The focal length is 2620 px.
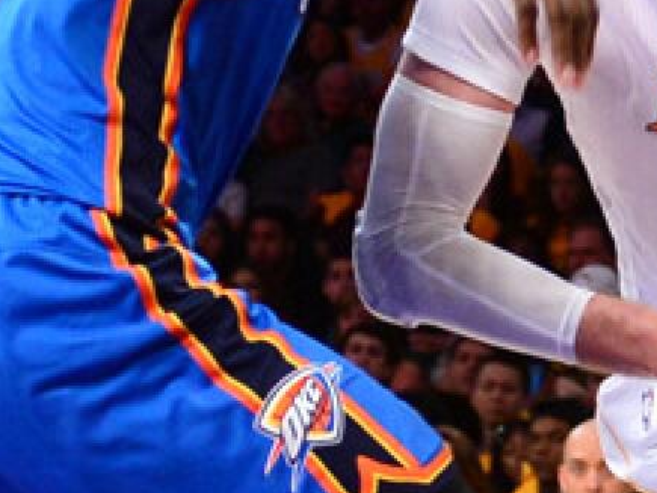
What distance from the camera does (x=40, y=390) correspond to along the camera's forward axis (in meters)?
3.15

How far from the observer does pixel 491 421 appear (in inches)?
352

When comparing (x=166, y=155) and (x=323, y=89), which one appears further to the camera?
(x=323, y=89)

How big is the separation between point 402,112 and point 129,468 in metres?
0.88

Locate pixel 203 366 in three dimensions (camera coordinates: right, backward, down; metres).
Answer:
(-0.15, -3.18, 0.14)

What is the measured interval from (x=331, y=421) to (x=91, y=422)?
0.95 feet

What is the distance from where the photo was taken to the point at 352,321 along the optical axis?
9672 millimetres

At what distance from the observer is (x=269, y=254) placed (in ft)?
33.8

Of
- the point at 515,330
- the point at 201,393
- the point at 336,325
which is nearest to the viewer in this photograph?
the point at 201,393

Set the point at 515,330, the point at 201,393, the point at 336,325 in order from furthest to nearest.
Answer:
the point at 336,325, the point at 515,330, the point at 201,393

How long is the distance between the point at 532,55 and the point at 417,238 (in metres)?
0.34

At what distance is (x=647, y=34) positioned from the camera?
384cm

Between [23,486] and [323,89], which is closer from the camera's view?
[23,486]

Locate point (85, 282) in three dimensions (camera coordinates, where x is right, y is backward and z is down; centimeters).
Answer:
(-29, -318, 4)

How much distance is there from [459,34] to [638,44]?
267 millimetres

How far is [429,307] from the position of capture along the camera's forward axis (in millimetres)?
3838

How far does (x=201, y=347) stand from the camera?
320 cm

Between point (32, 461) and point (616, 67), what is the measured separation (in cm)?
114

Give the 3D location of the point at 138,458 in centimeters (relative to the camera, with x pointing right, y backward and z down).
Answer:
(-23, -315, 25)

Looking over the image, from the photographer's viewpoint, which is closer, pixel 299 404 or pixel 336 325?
pixel 299 404

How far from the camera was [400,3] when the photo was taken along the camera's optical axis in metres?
11.7

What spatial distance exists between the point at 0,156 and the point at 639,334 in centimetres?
92

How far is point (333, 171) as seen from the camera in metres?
11.0
